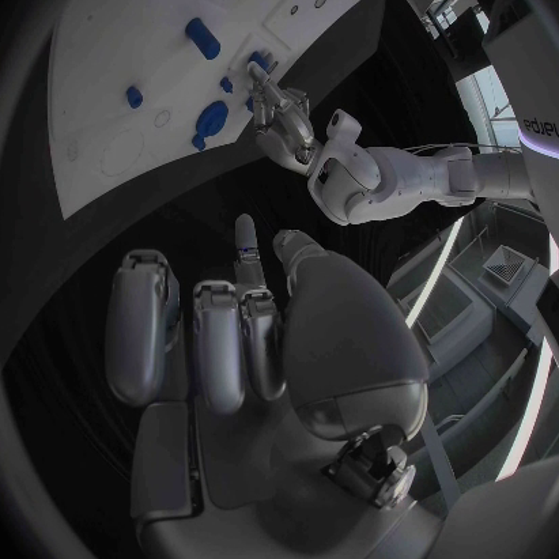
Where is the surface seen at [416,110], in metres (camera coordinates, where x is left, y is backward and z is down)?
(-0.976, -0.846, -0.953)

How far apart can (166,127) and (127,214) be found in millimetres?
169

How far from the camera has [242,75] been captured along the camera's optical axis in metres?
0.21

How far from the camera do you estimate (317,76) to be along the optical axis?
0.38m

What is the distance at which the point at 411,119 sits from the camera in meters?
0.88

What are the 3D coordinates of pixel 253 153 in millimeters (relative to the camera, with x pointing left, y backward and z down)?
(97, -595, -366)

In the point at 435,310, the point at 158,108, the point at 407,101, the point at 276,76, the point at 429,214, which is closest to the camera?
the point at 158,108

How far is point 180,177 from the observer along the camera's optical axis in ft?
1.13

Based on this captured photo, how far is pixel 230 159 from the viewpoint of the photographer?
49.0 cm

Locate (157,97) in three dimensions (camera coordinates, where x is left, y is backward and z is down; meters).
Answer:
(0.132, -0.129, -0.150)

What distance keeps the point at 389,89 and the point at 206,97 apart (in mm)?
1315

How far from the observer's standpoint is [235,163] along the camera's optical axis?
21.92 inches

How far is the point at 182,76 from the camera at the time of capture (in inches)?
5.23

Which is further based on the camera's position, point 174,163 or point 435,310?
point 435,310

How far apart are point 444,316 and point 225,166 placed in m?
2.64

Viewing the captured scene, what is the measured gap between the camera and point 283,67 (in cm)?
25.0

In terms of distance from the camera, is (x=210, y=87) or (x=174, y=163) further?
(x=174, y=163)

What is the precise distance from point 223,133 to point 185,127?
126mm

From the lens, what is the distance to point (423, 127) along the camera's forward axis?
2.913 feet

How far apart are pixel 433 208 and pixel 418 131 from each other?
48.5 centimetres

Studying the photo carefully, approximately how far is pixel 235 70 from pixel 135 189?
0.22 m

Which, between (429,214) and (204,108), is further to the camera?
(429,214)

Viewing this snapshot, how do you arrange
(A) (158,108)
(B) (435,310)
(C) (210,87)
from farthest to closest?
1. (B) (435,310)
2. (C) (210,87)
3. (A) (158,108)
